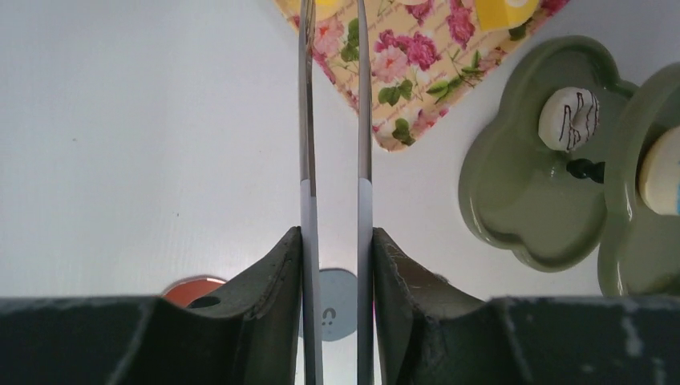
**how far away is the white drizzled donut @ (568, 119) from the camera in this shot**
About 0.362 meters.

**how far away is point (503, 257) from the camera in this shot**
About 0.429 meters.

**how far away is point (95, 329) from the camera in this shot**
About 0.032 meters.

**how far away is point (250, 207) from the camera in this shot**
About 0.310 meters.

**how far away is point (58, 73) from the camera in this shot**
About 0.241 meters.

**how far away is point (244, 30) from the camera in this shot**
About 0.272 meters.

